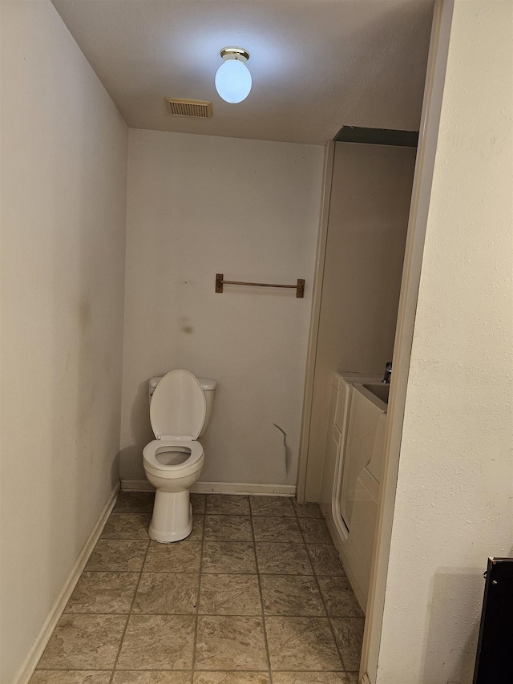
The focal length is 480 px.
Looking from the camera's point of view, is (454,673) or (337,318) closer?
(454,673)

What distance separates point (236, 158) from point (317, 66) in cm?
104

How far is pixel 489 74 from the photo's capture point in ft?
4.48

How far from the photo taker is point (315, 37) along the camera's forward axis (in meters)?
1.66

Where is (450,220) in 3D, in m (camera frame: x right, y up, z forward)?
(0.57, 0.36, 1.42)

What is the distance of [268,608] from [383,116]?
2.30 metres

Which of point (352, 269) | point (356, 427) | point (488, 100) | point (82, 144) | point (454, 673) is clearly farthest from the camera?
point (352, 269)

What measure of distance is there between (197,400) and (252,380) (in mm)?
400

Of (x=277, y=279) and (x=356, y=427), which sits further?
(x=277, y=279)

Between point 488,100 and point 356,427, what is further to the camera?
point 356,427

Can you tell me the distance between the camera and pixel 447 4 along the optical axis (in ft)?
4.49

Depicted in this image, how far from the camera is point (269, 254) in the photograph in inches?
116

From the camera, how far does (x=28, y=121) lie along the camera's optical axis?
1424 mm

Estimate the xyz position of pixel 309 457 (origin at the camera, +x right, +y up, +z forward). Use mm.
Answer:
(332, -720, 3020)

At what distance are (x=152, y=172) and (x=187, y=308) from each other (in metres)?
0.82

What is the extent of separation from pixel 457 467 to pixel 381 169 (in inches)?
73.6

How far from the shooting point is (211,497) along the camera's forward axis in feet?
10.0

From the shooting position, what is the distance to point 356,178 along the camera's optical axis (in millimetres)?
2789

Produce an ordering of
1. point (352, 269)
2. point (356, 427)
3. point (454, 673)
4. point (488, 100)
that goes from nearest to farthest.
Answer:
point (488, 100), point (454, 673), point (356, 427), point (352, 269)

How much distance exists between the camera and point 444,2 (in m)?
1.39

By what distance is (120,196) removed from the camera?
268 cm

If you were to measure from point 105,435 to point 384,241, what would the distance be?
75.7 inches

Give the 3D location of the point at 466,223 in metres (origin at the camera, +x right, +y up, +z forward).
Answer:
(0.62, 0.35, 1.42)
